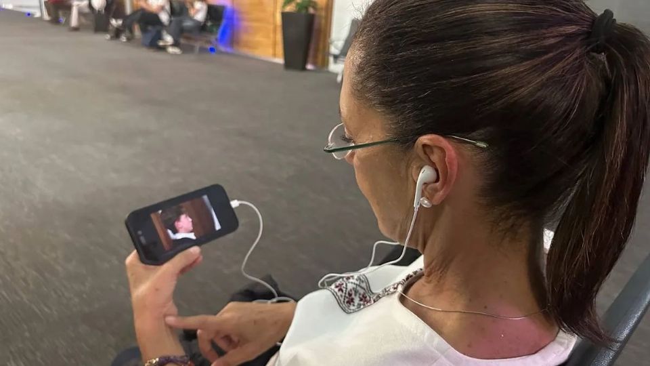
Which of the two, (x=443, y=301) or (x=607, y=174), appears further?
(x=443, y=301)

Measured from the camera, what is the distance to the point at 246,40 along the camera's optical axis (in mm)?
6344

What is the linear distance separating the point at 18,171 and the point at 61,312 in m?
1.21

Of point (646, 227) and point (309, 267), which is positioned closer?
point (309, 267)

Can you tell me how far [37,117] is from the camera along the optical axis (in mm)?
3268

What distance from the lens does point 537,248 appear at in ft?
2.06

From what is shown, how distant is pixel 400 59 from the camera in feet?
1.86

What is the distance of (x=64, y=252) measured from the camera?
6.00 feet

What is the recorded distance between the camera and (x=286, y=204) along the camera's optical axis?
7.45 feet

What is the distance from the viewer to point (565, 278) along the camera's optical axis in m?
0.58

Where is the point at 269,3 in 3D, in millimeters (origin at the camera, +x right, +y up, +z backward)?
(-630, 2045, -5980)

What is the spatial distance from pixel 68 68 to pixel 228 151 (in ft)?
9.34

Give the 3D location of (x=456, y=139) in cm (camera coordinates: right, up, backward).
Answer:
(14, 5, -55)

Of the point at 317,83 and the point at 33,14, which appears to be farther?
the point at 33,14

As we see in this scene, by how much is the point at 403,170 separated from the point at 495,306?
7.4 inches

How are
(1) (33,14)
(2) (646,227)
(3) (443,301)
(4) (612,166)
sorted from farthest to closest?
(1) (33,14), (2) (646,227), (3) (443,301), (4) (612,166)

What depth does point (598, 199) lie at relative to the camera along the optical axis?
1.79 ft

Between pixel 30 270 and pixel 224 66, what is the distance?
402 centimetres

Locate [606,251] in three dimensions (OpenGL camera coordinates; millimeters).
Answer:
(311, -76, -578)

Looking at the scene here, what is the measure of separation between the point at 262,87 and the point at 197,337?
361 cm

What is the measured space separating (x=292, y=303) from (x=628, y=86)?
2.32ft

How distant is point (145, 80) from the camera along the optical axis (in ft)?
14.8

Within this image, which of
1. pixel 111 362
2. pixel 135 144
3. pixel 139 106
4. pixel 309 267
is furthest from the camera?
pixel 139 106
